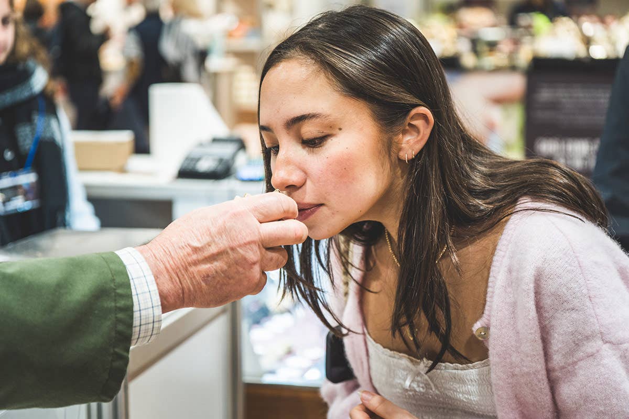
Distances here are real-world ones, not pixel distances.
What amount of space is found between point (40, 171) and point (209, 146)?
0.65 m

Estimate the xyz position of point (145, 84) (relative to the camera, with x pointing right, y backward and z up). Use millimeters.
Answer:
(-1751, -6758, 1299)

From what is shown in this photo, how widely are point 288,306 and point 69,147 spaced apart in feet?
3.66

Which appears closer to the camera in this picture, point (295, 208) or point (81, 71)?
point (295, 208)

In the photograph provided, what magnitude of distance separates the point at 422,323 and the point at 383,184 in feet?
1.06

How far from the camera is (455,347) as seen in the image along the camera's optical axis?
4.35ft

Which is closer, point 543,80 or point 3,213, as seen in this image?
point 3,213

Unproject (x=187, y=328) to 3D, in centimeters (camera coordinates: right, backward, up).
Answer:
(-32, -165, -30)

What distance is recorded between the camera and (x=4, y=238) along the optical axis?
2.30 m

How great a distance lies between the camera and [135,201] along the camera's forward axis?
2.73m

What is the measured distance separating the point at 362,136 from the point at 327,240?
0.44 m

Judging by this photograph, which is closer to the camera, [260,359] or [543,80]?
[260,359]

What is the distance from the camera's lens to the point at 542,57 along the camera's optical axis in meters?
3.97

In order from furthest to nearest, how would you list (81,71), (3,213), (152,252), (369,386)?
(81,71)
(3,213)
(369,386)
(152,252)

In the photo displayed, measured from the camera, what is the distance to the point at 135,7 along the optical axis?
7938mm

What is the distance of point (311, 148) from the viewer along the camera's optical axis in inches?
46.5

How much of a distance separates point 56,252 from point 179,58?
5364 mm

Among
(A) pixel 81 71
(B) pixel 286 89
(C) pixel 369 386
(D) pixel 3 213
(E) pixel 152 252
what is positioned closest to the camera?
(E) pixel 152 252

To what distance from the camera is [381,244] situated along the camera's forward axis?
152 cm

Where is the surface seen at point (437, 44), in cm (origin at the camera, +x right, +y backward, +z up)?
(89, -469, 119)

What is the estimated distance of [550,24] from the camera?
4867 mm

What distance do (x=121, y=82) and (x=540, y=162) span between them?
635 cm

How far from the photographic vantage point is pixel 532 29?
502 centimetres
